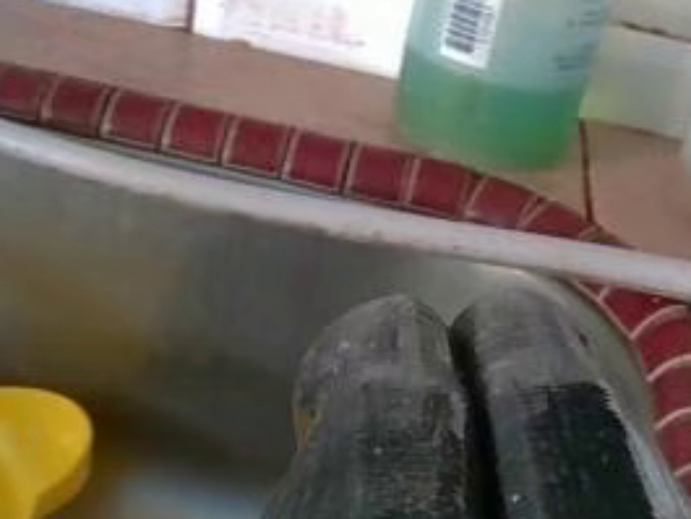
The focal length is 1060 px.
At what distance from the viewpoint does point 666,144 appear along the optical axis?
38.0 cm

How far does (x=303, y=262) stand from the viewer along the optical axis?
32.0cm

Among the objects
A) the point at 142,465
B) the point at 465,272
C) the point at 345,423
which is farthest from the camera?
the point at 142,465

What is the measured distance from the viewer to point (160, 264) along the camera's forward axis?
0.334 metres

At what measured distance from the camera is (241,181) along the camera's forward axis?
13.07 inches

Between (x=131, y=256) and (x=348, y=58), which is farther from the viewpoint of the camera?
(x=348, y=58)

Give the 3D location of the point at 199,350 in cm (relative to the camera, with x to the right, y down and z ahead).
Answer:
(-4.9, 3.0, 34.9)

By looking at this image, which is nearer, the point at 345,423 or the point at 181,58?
the point at 345,423

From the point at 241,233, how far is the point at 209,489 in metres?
0.107

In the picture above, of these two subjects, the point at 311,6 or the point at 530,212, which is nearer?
the point at 530,212

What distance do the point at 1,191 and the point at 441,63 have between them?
0.146m

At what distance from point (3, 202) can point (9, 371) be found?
0.224 ft

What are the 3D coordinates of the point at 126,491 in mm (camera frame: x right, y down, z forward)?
(-79, 83, 374)

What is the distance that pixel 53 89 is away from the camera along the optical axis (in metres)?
0.339

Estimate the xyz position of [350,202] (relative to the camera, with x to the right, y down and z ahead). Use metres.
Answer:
(0.001, -0.018, 0.323)

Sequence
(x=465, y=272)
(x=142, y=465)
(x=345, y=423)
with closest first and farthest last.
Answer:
(x=345, y=423)
(x=465, y=272)
(x=142, y=465)

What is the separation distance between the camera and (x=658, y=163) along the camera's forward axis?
0.366m

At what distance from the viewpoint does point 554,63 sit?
0.322 m

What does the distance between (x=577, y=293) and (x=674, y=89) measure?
4.84 inches

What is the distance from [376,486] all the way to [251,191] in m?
0.250

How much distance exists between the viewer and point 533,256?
0.294 metres

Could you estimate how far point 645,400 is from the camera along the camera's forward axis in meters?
0.262
